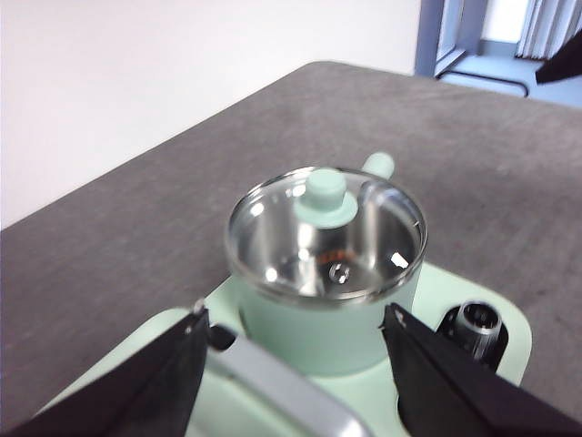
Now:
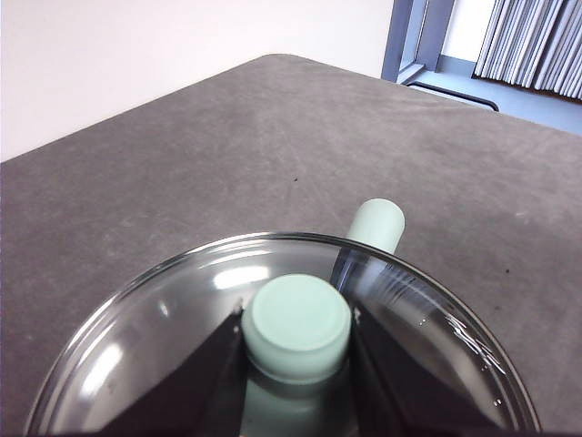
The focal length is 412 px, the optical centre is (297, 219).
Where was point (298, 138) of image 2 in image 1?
[334, 127]
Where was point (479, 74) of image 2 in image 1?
[521, 54]
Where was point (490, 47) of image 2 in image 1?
[532, 27]
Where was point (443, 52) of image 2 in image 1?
[483, 37]
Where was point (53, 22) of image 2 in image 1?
[162, 60]
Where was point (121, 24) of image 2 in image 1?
[204, 55]
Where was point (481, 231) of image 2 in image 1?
[468, 181]
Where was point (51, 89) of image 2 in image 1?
[162, 106]
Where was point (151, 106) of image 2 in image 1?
[225, 112]
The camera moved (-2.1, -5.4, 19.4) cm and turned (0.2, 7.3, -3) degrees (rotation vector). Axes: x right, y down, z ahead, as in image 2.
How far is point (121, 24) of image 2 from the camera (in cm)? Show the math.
Same point in image 1: (204, 55)
Lens distortion: small
Corrected for the turn = (204, 55) rotated by (-0.2, -7.3, 3) degrees = (156, 44)
Disparity in x = 156 - 121 = 35 px
Pixels from centre = 156 - 297 = -141 px
Depth = (focal length * move right - pixels from centre * move ahead) / disparity = (412 * (-2.1) - (-141) * 19.4) / 35 = (-865.2 - (-2735.4)) / 35 = 1870.2 / 35 = 53.4 cm
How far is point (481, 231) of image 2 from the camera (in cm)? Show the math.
Same point in image 1: (468, 181)
Lens distortion: small
Corrected for the turn = (468, 181) rotated by (-0.2, -7.3, 3) degrees = (411, 191)
Disparity in x = 411 - 481 = -70 px
Pixels from centre = 411 - 297 = 114 px
Depth = (focal length * move right - pixels from centre * move ahead) / disparity = (412 * (-2.1) - 114 * 19.4) / (-70) = (-865.2 - 2211.6) / (-70) = -3076.8 / (-70) = 44.0 cm
